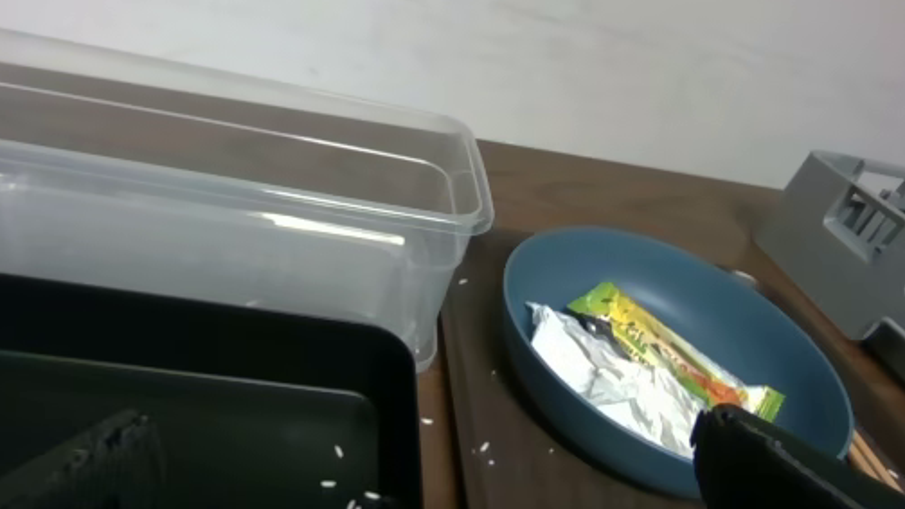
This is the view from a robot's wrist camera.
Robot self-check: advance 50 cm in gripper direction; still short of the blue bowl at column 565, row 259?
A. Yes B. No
B
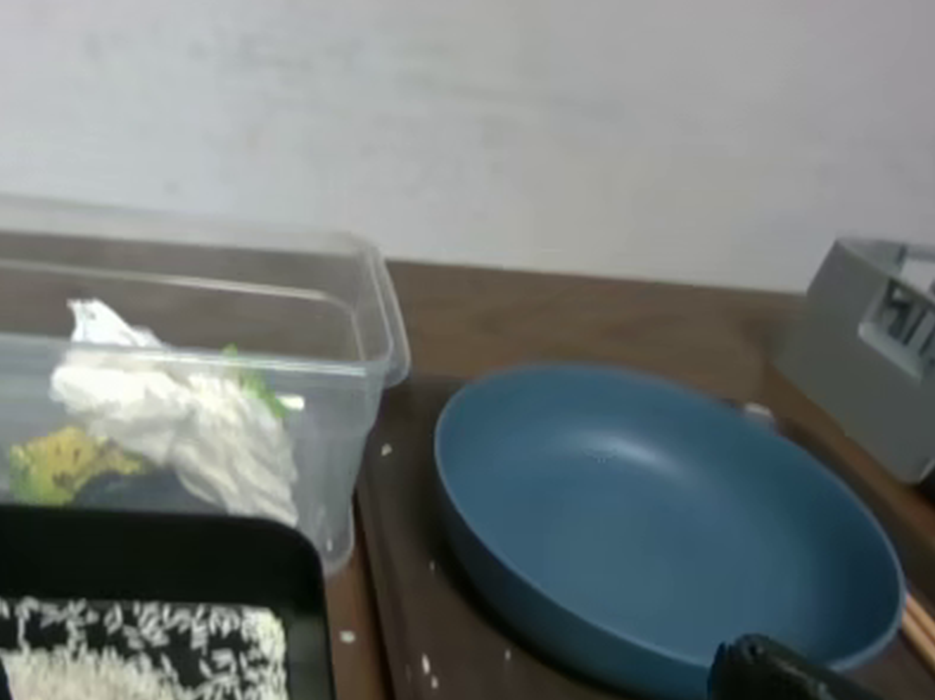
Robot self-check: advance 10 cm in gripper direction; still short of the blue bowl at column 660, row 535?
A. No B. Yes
B
